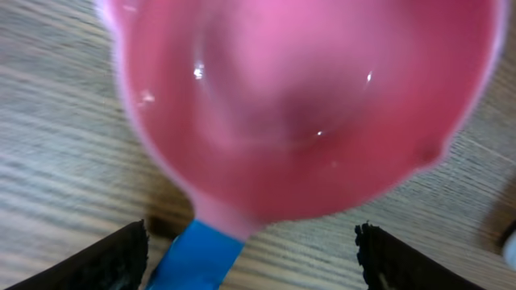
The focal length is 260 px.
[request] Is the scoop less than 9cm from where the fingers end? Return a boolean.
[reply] true
